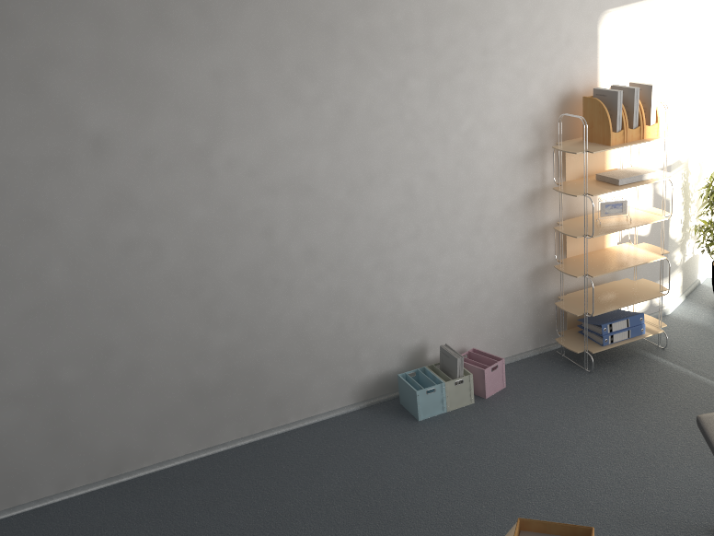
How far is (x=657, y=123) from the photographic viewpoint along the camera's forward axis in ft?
15.5

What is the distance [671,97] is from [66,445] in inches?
163

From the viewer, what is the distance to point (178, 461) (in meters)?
4.51

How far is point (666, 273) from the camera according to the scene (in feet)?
18.4

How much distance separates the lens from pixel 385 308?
15.7 ft

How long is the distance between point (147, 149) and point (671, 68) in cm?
327

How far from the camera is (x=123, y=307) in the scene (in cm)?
417

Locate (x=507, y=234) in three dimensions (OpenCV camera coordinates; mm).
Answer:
(919, -205, 4978)

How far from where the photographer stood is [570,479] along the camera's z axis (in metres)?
4.03

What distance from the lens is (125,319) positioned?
4191mm

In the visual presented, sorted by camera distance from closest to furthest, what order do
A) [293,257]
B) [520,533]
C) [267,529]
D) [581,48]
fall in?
[520,533] < [267,529] < [293,257] < [581,48]

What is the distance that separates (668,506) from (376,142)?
7.67 ft

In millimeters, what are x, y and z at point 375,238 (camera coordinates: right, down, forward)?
(107, -170, 4629)

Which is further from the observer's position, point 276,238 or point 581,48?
point 581,48

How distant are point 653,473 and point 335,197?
2.16 metres

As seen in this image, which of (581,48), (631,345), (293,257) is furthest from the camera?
(631,345)

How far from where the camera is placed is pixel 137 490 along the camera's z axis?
14.2ft

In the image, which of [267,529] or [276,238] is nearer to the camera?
[267,529]

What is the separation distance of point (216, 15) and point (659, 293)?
10.3 feet

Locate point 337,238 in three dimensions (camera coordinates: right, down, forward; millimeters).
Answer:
(-110, -161, 4535)

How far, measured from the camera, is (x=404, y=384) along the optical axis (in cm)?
476

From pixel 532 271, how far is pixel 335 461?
1.76 meters

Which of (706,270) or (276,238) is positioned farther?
(706,270)
